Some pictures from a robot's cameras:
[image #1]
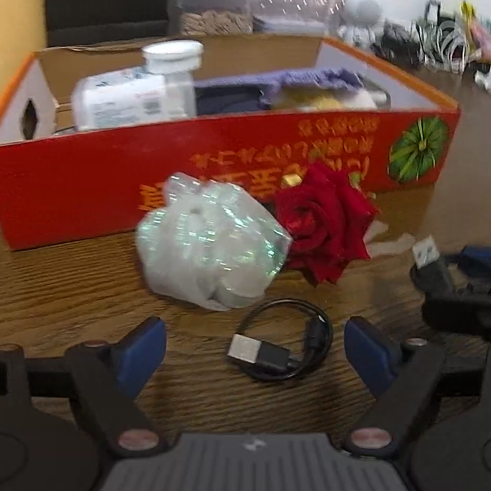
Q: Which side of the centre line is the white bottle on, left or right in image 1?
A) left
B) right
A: A)
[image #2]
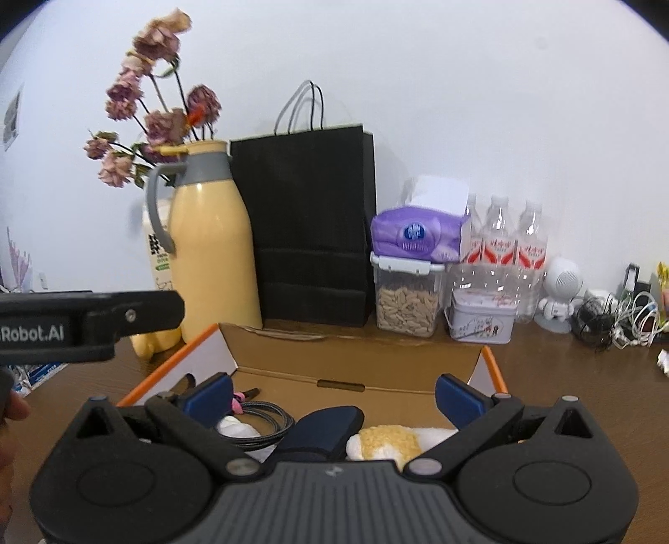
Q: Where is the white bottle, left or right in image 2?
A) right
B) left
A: A)
